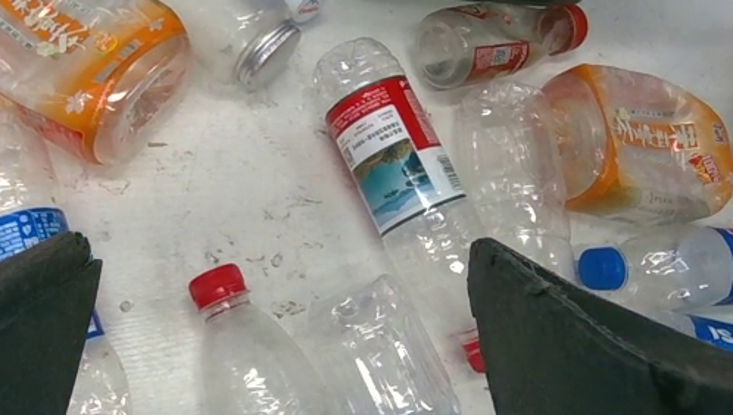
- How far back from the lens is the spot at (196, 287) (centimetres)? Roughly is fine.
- Roughly 36cm from the viewpoint.
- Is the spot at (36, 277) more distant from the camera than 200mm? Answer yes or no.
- no
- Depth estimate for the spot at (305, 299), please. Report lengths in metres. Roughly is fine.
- About 0.42m.
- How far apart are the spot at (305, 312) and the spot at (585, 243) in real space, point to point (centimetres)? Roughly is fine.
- Straight line: 22cm.
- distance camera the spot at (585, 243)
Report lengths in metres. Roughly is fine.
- About 0.50m from the camera.
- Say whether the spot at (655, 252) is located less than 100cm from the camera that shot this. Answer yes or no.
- yes
